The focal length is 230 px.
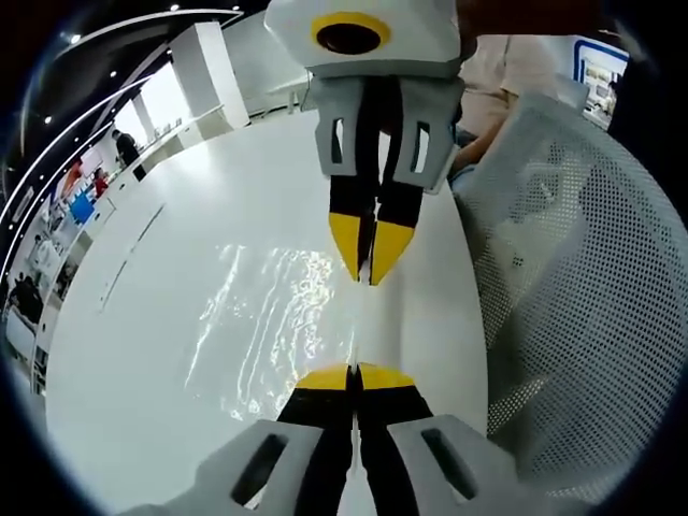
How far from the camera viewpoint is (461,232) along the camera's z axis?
0.705 feet

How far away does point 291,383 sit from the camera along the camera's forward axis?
0.15 meters

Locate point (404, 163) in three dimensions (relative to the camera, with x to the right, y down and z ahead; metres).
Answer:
(0.029, -0.050, 0.110)

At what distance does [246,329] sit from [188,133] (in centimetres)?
344.6

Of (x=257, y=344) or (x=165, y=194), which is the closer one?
(x=257, y=344)

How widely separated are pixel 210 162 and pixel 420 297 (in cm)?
61.9

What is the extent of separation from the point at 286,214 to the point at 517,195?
0.855 feet

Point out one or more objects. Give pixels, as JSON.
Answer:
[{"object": "clear plastic zip bag", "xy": [268, 321]}, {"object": "white mesh chair", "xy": [571, 268]}, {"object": "white table", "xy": [149, 247]}]

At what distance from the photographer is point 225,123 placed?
118.09 inches

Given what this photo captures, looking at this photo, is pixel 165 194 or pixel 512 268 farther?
pixel 165 194

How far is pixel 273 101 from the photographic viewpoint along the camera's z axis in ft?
12.15

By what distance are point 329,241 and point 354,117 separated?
0.14 meters

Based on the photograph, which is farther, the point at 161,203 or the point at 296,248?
the point at 161,203

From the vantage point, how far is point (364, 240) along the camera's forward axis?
0.15 m

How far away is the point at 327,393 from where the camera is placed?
8.2cm

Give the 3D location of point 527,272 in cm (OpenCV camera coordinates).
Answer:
(14.0, 1.0, 13.9)

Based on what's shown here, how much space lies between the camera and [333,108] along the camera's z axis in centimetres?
10.9

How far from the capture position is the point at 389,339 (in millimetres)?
162
